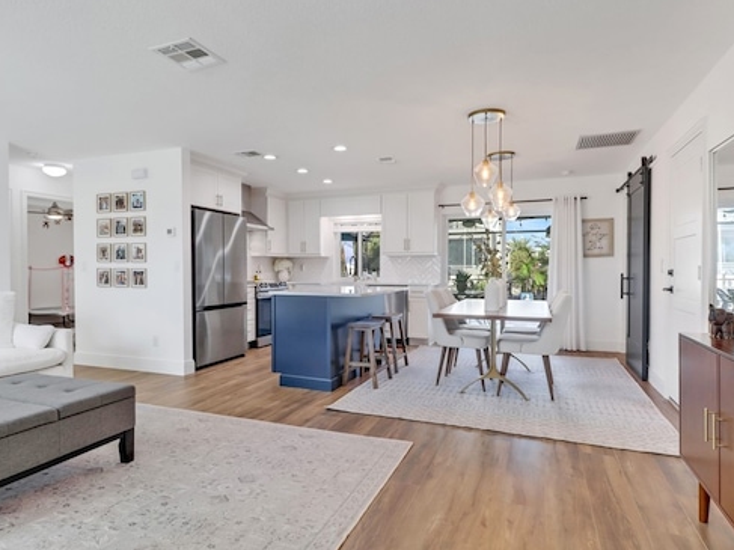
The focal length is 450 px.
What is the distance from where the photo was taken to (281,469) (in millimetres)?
2467

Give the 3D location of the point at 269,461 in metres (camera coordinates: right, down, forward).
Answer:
(-0.58, 1.10, 2.56)

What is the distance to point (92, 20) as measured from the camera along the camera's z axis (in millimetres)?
2388

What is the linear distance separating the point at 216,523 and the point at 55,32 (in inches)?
107

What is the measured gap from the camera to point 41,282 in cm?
851

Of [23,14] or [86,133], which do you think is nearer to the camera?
[23,14]

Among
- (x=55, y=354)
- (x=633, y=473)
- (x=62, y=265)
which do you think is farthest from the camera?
(x=62, y=265)

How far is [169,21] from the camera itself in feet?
7.88

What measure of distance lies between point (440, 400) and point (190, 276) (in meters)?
3.06

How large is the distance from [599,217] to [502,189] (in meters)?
2.90

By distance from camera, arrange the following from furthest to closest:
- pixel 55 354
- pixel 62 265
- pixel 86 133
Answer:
pixel 62 265 → pixel 86 133 → pixel 55 354

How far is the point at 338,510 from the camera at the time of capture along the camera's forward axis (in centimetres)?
205

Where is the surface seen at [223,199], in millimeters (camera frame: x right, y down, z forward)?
(-1825, -951, 5688)

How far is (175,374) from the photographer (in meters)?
4.85

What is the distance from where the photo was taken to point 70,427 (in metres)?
2.17

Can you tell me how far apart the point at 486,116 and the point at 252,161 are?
295 centimetres

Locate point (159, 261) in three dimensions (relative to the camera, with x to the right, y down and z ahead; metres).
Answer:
(-2.35, -0.15, 5.02)

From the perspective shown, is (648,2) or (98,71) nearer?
(648,2)

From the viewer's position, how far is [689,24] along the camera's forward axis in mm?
2476

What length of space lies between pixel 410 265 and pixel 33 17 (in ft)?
18.5

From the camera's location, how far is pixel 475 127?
415 centimetres

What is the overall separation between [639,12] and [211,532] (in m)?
3.22

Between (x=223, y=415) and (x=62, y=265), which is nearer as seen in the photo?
(x=223, y=415)
